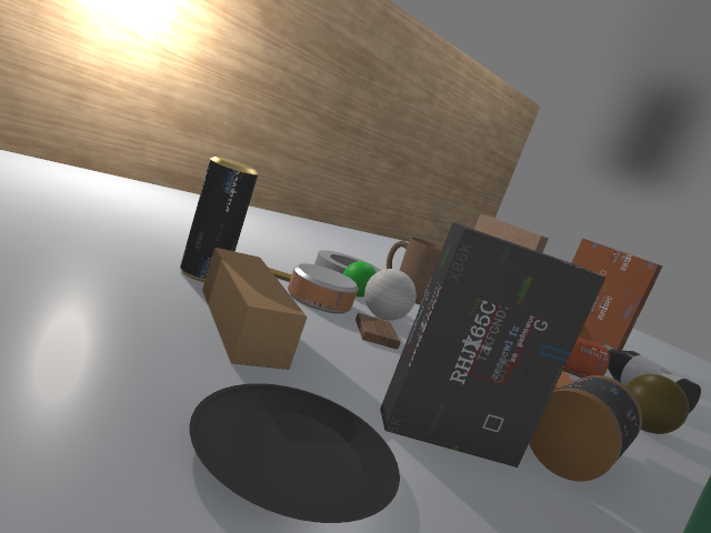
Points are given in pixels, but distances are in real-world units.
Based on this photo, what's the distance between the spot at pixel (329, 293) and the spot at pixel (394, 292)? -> 8.4 centimetres
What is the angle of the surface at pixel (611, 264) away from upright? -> 0 degrees
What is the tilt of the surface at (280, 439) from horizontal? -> 0 degrees
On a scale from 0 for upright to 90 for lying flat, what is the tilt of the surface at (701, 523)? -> 3 degrees
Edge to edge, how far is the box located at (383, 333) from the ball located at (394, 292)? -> 1.4 centimetres
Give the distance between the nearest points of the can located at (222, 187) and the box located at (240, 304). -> 2.5 centimetres
